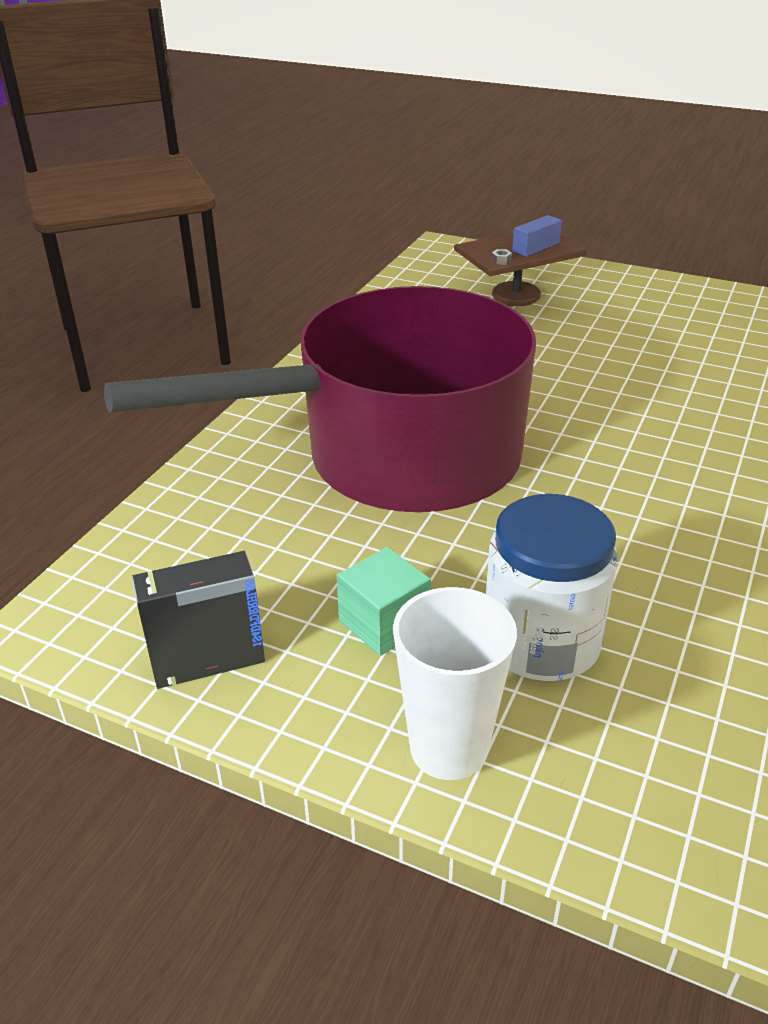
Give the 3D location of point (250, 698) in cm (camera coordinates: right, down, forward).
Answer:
(-9.0, 12.6, 64.4)

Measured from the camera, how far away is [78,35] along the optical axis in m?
2.385

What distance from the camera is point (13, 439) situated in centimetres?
233.9

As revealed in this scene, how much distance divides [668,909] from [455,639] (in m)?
0.191

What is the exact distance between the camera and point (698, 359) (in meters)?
1.008

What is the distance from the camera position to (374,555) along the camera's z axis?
68.8 cm

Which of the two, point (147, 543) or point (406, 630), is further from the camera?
point (147, 543)

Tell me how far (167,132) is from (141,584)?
7.512 feet

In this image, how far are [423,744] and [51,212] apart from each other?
2082 millimetres

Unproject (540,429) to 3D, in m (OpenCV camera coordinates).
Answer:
(0.149, -0.078, 0.904)

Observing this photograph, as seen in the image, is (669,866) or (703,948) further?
(669,866)

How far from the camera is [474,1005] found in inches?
49.34

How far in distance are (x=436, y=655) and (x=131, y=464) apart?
178.1 cm

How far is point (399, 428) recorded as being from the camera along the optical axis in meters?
0.752

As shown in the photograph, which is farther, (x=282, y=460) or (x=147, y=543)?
(x=282, y=460)

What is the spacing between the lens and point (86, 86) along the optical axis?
2.457 metres

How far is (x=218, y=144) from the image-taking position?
13.762 feet
